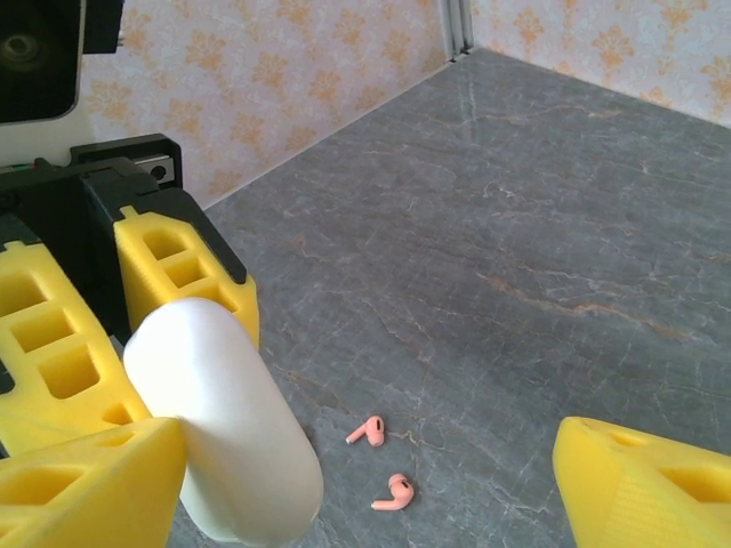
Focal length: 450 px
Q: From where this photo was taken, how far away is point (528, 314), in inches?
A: 15.3
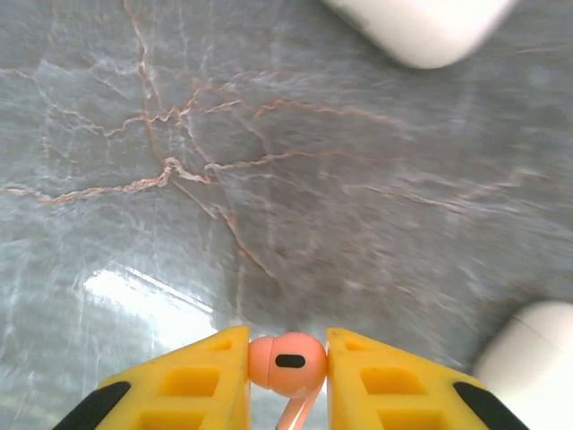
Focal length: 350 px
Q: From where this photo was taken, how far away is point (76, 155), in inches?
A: 4.1
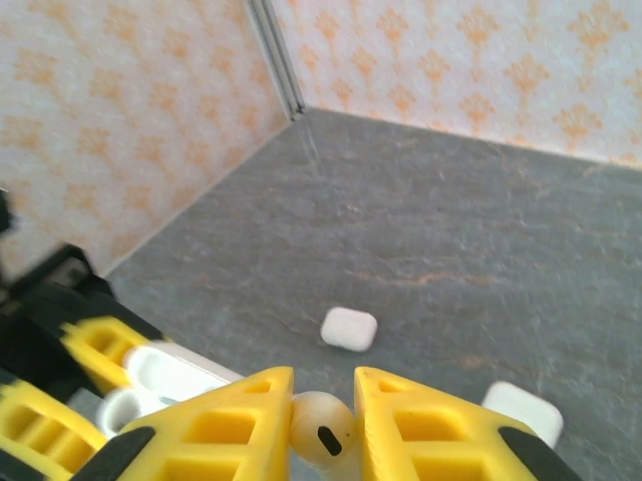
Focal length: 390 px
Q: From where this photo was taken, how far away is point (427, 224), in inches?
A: 20.7
